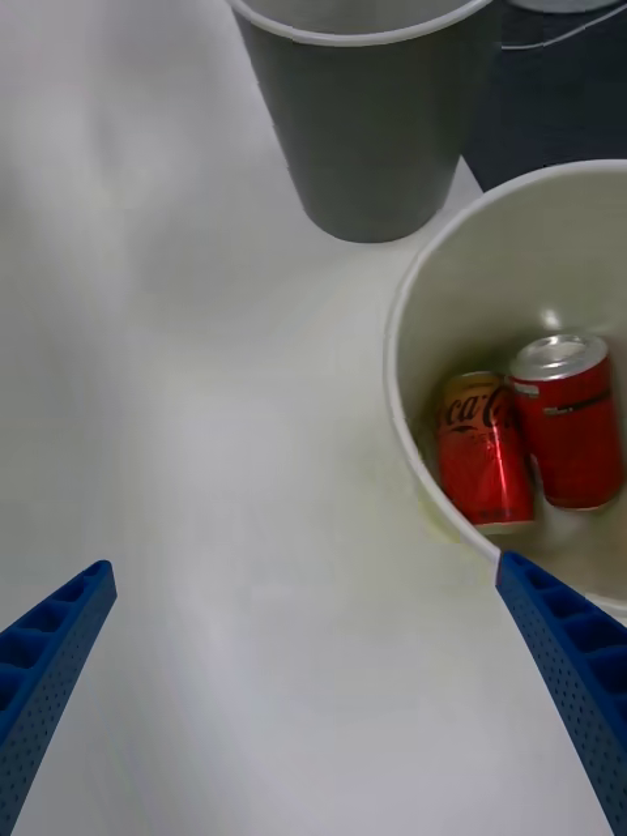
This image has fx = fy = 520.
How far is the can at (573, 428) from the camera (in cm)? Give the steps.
Real size: about 13.2 cm
Endpoints: (551, 335), (592, 508)
Size in pixels = sqrt((592 - 551)^2 + (508 - 335)^2) = 178 px
Distance = focal length * real size / size in pixels = 520 * 13.2 / 178 = 38.6 cm
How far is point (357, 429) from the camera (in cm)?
46.4
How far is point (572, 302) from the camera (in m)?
0.336
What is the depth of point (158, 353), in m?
0.511
